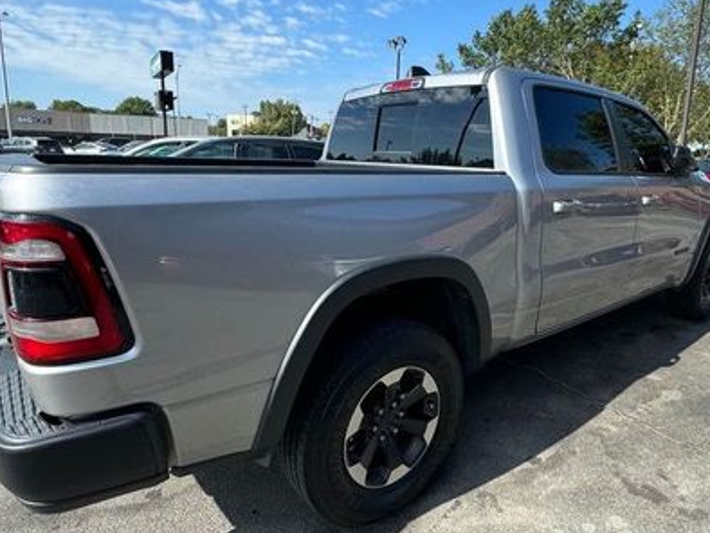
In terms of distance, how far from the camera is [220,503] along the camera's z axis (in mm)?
2601

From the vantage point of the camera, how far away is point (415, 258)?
2.22 metres

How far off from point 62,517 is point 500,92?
2.83 m

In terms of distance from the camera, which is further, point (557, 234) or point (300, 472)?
point (557, 234)

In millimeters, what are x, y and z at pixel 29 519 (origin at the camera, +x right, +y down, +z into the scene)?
(-1370, 1067, 2532)

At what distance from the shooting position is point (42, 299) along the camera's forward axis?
1588mm

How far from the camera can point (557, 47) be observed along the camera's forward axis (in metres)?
34.3

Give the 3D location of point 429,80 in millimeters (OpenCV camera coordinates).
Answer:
(454, -1121, 3248)

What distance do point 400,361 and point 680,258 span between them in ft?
10.2

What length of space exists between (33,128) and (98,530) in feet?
283

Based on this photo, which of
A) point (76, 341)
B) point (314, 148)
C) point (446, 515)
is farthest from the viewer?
point (314, 148)

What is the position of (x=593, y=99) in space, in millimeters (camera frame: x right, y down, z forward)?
(1508, -1053, 3348)

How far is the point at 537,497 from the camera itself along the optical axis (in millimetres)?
2520

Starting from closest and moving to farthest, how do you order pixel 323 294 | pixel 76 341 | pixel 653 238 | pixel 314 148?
pixel 76 341 < pixel 323 294 < pixel 653 238 < pixel 314 148

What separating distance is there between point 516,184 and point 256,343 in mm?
1509

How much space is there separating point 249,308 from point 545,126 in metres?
1.98

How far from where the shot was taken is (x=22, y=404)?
1886mm

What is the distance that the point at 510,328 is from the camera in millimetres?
2815

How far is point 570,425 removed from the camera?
3.13 m

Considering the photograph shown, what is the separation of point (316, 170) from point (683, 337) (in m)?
3.90

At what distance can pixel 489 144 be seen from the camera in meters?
2.81

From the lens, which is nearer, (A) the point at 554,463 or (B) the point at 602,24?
(A) the point at 554,463

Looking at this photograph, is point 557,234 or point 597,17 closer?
point 557,234
